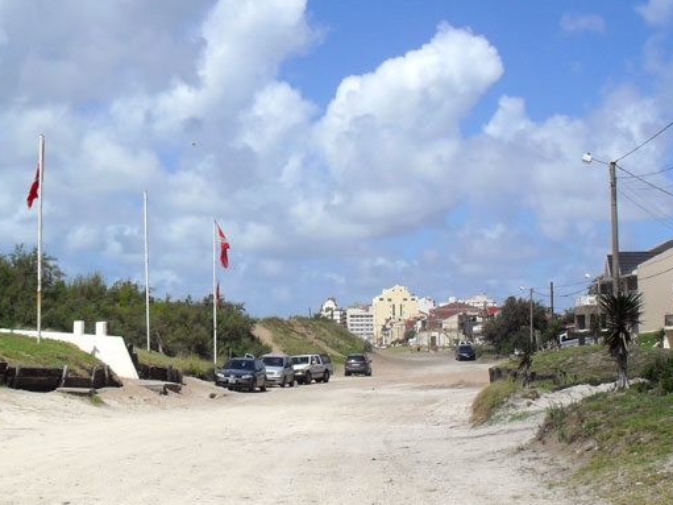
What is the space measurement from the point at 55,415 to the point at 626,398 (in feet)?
47.7

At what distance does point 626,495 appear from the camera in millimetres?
10138

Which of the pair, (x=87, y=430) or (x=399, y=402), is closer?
(x=87, y=430)

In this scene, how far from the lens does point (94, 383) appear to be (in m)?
30.8

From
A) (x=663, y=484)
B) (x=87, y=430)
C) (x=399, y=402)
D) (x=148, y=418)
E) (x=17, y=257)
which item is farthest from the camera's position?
(x=17, y=257)

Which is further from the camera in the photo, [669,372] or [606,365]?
[606,365]

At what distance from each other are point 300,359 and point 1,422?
34479 mm

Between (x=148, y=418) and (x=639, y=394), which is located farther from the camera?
(x=148, y=418)

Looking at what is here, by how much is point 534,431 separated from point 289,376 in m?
35.4

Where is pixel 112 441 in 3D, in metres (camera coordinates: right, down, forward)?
(-4.21, 3.54, 17.93)

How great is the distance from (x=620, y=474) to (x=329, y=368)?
49.2 metres

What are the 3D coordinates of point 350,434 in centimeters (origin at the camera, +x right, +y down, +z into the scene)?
(31, 395, 2095)

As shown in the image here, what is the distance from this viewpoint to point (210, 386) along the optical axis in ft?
143

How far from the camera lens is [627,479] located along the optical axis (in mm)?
10824

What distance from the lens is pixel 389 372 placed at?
77.1 metres

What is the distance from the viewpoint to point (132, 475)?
12804 mm

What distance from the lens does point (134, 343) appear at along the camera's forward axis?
210 feet

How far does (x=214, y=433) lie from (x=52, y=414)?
241 inches

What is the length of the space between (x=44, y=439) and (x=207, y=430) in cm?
420

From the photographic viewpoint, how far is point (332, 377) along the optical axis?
66.5 metres

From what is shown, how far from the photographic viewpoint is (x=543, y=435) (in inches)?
603

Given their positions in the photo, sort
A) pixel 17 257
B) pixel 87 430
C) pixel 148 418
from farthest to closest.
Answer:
pixel 17 257, pixel 148 418, pixel 87 430

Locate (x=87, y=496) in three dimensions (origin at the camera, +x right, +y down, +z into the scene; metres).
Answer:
(-2.82, 2.76, 10.76)
